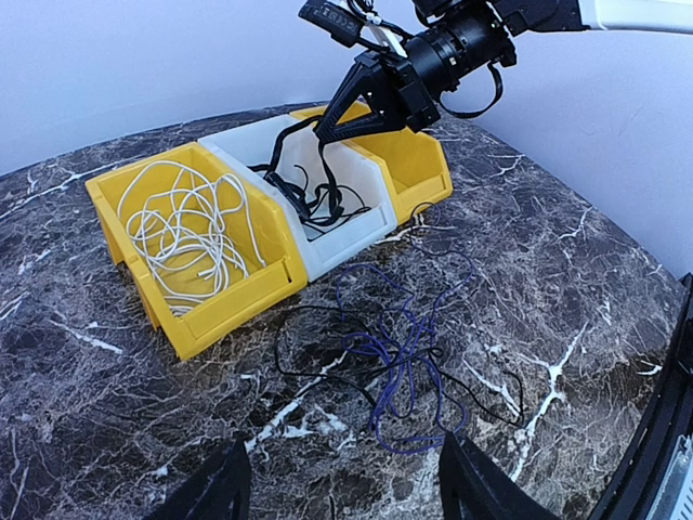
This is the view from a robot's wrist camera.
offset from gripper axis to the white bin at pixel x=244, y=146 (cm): 10.6 left, then 4.6 up
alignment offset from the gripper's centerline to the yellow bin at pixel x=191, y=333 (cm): 10.2 left, then 5.3 down
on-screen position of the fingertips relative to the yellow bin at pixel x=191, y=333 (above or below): below
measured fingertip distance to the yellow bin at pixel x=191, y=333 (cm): 17.6
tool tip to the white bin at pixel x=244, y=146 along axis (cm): 33.6
